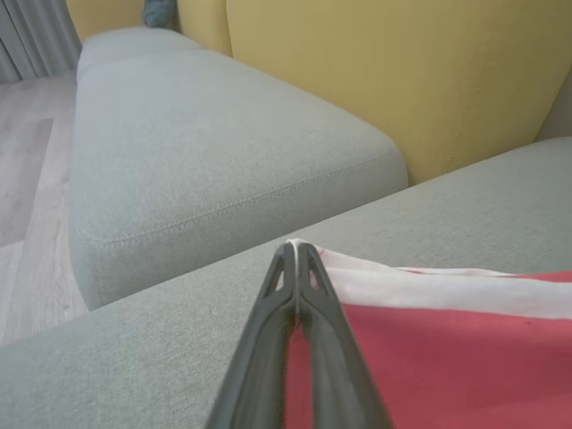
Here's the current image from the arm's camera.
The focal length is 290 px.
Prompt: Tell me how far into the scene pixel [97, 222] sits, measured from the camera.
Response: About 37.4 centimetres.

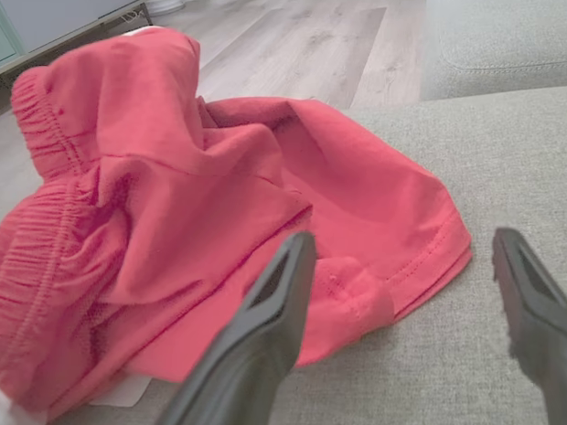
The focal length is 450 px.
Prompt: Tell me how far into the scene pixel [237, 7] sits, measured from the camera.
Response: About 296.3 centimetres.

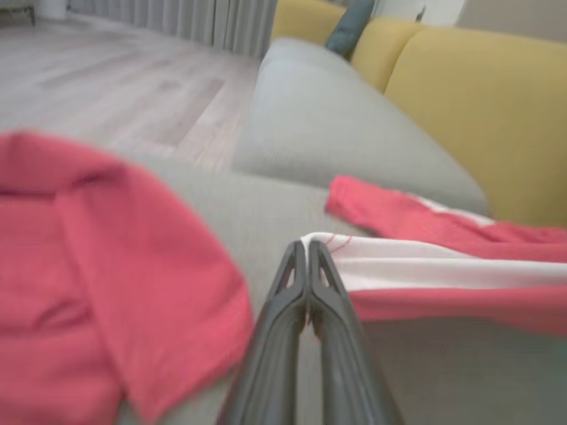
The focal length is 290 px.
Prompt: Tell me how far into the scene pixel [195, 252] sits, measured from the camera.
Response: About 18.0 centimetres.

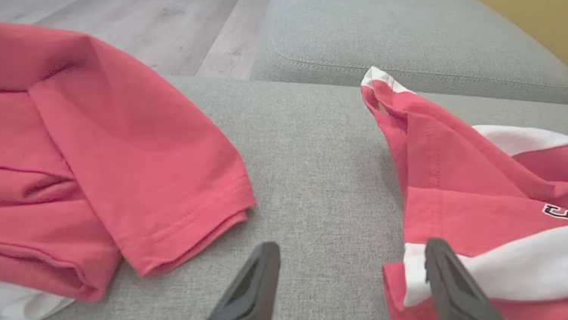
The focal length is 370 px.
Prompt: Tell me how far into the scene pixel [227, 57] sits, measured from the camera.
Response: About 151.3 centimetres.

